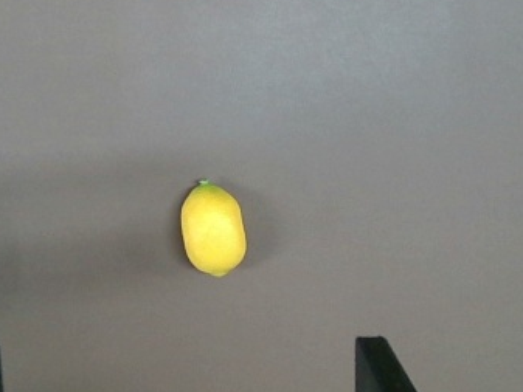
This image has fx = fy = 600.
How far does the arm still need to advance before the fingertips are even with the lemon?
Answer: Around 38.3 cm
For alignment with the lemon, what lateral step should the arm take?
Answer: 0.9 cm right
